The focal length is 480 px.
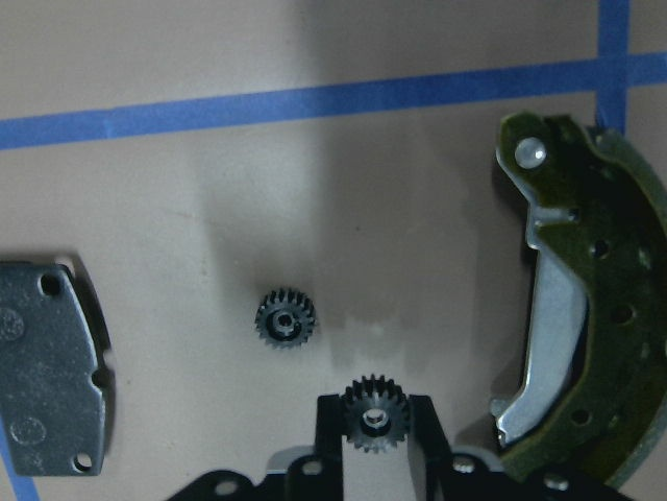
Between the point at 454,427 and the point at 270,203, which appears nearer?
the point at 270,203

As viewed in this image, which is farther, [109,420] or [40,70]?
[109,420]

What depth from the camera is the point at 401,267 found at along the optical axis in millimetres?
180

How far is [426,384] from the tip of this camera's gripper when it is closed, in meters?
0.04

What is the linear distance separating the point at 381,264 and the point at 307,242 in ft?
0.09

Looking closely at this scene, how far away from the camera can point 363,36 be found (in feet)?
0.52

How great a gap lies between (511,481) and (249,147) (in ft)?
0.42

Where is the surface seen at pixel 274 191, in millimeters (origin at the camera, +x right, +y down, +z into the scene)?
(-22, -22, 172)

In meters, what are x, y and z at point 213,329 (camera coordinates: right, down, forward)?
(-0.048, 0.030, 0.187)

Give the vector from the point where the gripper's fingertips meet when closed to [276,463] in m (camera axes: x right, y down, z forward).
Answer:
(-0.032, 0.013, 0.001)

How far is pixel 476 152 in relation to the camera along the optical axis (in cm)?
16.8

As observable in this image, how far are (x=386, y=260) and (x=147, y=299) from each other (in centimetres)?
9.2

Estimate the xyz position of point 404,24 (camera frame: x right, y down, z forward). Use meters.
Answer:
(0.022, -0.074, 0.157)

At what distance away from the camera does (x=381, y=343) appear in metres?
0.19

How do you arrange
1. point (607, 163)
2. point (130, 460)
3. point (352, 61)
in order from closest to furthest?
point (607, 163) → point (352, 61) → point (130, 460)

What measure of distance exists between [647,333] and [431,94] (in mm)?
111

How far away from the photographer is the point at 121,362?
191 mm

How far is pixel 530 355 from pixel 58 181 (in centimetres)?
18.1

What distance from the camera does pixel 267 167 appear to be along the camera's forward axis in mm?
170

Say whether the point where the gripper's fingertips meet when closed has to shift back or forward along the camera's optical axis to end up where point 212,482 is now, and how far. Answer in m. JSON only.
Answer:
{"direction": "back", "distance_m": 0.056}

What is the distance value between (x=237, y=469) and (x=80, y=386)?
0.07 metres

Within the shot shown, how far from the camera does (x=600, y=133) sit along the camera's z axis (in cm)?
13.8

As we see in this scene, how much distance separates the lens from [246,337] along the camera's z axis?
0.19 meters

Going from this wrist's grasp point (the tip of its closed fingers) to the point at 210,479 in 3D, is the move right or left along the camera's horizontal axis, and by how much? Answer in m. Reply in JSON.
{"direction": "left", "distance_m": 0.040}

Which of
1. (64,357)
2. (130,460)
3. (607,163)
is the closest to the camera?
(607,163)

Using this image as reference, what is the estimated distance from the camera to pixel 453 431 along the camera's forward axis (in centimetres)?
20.0
